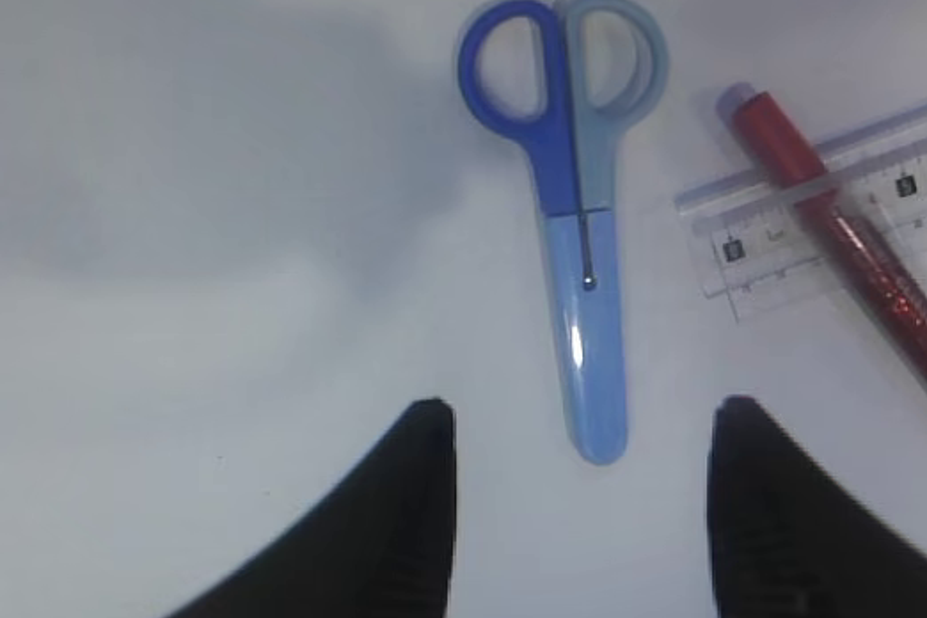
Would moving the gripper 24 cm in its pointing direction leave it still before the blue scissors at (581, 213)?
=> No.
